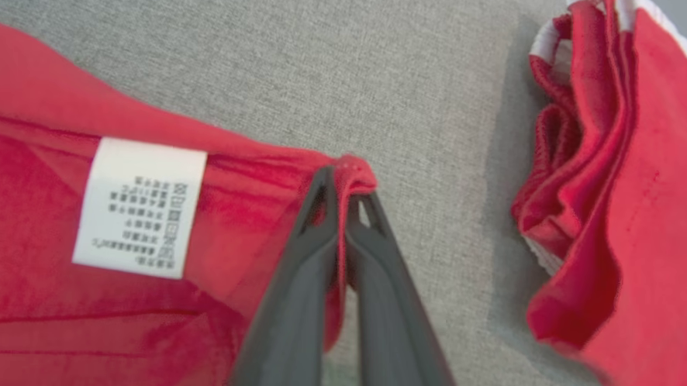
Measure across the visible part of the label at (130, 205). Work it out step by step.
Real size ~ 2.5 cm
Edges: (84, 197), (194, 218)
Size in the image = sqrt((194 - 84)**2 + (218 - 197)**2) = 112 px
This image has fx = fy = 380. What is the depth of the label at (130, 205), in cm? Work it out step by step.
Distance from the camera = focal length * real size / size in the image = 380 * 2.5 / 112 = 8.5 cm
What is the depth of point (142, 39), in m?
0.135
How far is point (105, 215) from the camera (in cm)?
8.7
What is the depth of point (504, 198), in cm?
17.2
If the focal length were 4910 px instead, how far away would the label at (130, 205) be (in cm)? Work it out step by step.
Distance from the camera = focal length * real size / size in the image = 4910 * 2.5 / 112 = 109.6 cm
